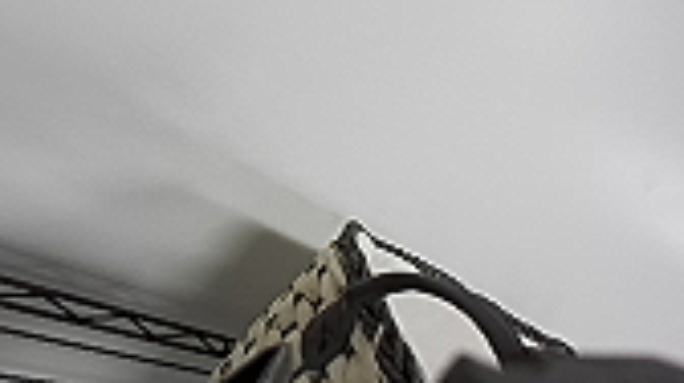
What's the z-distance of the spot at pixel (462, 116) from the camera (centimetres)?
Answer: 37.5 centimetres, roughly.
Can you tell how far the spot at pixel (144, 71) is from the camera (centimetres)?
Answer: It's roughly 27.1 centimetres from the lens.
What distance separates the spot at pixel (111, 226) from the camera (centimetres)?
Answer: The depth is 31.7 centimetres.
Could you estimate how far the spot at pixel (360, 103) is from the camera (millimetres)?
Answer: I'd say 337 millimetres.
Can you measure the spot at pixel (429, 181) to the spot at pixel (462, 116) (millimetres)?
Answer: Just about 75 millimetres.
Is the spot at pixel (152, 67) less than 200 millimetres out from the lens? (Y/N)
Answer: N.
